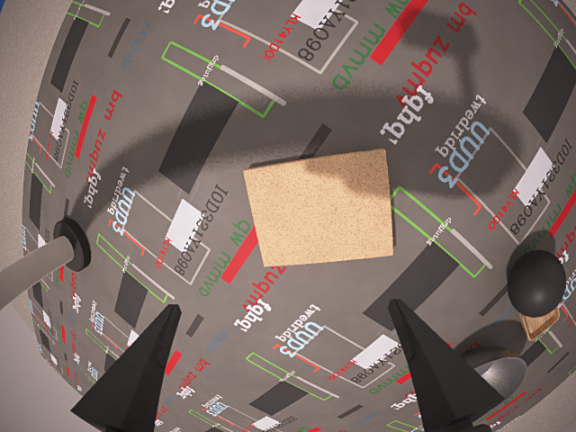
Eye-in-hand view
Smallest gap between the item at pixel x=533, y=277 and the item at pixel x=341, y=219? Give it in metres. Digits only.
0.14
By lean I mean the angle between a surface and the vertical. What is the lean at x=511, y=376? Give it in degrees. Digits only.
23
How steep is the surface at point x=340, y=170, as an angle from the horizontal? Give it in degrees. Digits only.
0
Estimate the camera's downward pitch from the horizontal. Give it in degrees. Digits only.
69
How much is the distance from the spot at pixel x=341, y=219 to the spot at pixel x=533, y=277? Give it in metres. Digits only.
0.21
